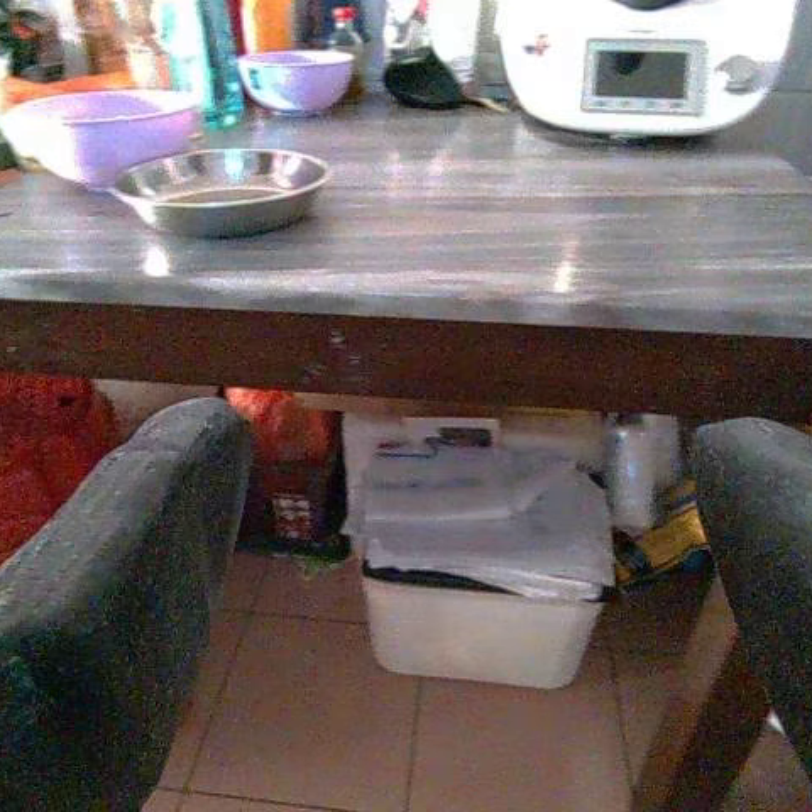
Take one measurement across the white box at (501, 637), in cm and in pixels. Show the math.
Actual size ≈ 29.2 cm
Opposite edges: (369, 623), (586, 647)
Apparent size = sqrt((586 - 369)^2 + (647 - 623)^2) = 218 px
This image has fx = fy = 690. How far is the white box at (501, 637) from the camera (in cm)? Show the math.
Depth = focal length * actual size / apparent size = 690 * 29.2 / 218 = 92.4 cm
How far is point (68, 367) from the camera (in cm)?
46.2
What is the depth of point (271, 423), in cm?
111.3
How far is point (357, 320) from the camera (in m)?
0.398
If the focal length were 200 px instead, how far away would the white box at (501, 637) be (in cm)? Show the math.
Depth = focal length * actual size / apparent size = 200 * 29.2 / 218 = 26.8 cm
